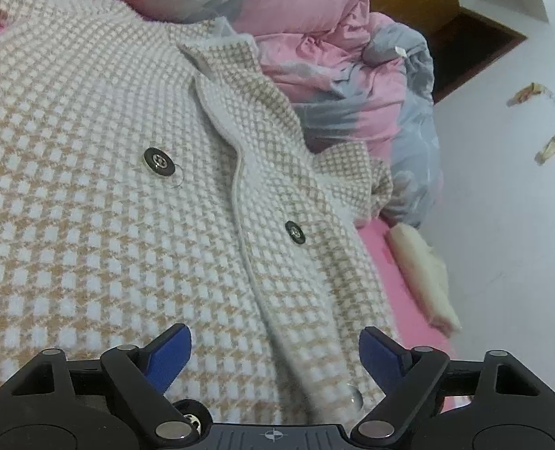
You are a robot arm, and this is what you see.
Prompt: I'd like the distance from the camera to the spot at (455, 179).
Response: Around 1.73 metres.

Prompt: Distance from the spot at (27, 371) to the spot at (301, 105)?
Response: Around 0.59 metres.

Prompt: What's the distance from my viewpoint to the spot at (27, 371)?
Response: Around 0.07 metres.

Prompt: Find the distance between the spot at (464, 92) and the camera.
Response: Around 1.92 metres.

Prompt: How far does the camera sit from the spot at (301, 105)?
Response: Around 0.59 metres.

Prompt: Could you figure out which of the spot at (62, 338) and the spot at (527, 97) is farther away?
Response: The spot at (527, 97).

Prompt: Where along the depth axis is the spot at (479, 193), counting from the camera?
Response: Around 1.59 metres.

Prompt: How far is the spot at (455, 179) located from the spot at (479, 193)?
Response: Around 0.18 metres.

